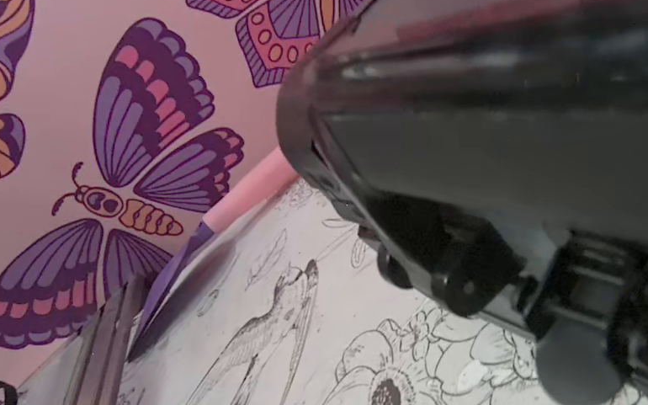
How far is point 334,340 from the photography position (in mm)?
296

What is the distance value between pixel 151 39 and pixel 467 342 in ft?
1.502

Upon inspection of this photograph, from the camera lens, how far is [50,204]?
0.623 m

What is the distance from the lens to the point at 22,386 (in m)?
0.663

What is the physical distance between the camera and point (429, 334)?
24.2 centimetres

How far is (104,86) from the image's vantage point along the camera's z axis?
596mm

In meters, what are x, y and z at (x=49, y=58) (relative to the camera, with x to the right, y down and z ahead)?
(-0.219, -0.112, 0.585)

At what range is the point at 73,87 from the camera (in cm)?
59.3

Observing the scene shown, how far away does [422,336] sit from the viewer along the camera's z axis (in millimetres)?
244

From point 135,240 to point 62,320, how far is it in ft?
0.342

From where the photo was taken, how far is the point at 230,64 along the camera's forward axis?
0.602 m

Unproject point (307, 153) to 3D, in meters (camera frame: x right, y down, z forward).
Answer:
(-0.003, -0.014, 0.191)

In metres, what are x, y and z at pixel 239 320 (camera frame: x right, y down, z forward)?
(-0.049, 0.072, 0.399)

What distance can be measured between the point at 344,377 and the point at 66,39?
0.430 m

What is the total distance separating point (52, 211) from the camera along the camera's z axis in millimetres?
625
